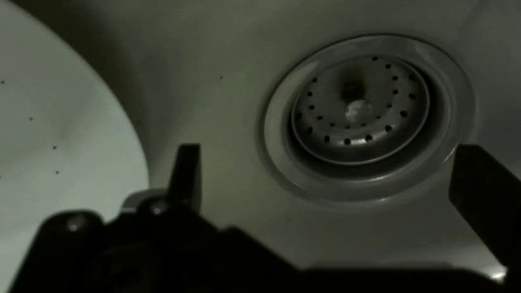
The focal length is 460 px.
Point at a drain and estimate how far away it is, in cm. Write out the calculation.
Location: (369, 112)
Edges: (271, 161), (463, 73)
Size in pixels = sqrt((463 - 271)^2 + (161 - 73)^2) = 211 px
Physical size: about 11.0 cm
Depth = focal length * physical size / size in pixels = 460 * 11.0 / 211 = 24.0 cm
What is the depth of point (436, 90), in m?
0.24
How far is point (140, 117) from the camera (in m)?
0.25
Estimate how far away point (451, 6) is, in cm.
21.3
